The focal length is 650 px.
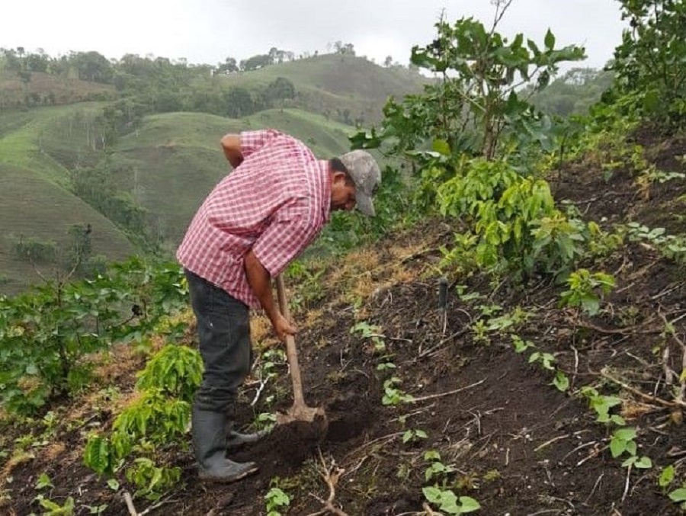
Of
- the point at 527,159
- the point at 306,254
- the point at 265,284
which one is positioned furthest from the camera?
the point at 306,254

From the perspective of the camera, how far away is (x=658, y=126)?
546 centimetres

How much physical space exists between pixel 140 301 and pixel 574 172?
11.8 feet

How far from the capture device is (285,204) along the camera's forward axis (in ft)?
7.92

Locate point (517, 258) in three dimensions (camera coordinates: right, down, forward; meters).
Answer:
(0.89, 0.00, 3.34)

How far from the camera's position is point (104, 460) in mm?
2654

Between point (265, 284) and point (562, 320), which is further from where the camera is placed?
point (562, 320)

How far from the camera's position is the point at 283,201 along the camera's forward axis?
2414 millimetres

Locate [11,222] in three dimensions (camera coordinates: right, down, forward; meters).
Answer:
(-28.29, -3.05, 55.47)

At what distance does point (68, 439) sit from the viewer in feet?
12.2

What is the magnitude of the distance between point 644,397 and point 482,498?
25.5 inches

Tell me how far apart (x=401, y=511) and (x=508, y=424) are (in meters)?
0.55

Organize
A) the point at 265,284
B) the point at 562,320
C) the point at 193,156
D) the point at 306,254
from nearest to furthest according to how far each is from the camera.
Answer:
the point at 265,284 < the point at 562,320 < the point at 306,254 < the point at 193,156

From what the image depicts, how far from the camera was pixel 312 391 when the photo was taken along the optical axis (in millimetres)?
3361

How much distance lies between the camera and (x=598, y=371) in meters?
2.47

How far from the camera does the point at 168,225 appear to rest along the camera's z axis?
6288 cm

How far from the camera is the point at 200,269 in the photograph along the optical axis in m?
2.58

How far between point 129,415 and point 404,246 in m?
3.16

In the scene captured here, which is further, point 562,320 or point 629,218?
point 629,218

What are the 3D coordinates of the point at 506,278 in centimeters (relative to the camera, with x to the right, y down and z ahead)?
(88, 11, 351)

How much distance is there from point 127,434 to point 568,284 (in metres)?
2.14

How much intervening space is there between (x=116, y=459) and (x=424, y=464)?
4.33ft
